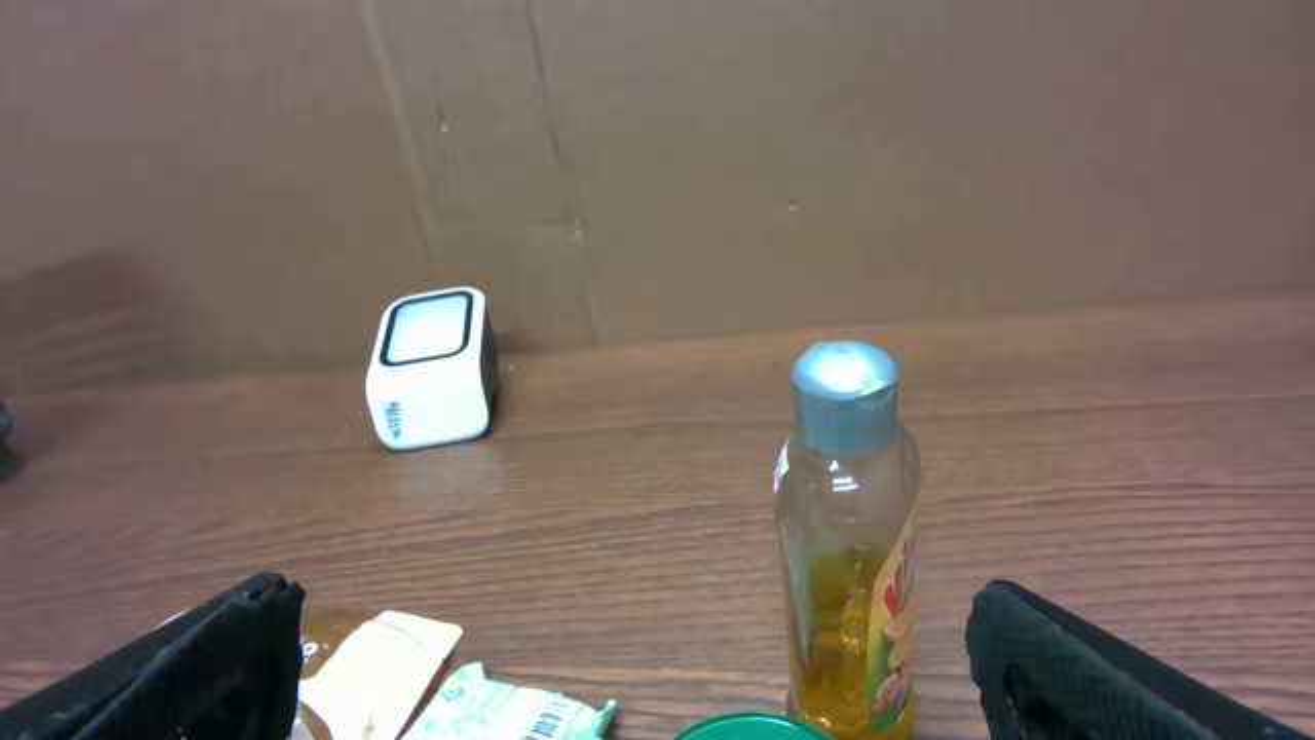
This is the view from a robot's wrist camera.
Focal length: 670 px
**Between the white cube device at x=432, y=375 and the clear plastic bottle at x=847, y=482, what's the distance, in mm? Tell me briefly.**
Looks like 382 mm.

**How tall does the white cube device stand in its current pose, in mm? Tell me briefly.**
It stands 87 mm high.

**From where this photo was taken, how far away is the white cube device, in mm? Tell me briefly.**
Roughly 507 mm.

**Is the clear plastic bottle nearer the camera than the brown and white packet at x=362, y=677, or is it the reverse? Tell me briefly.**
The clear plastic bottle is nearer.

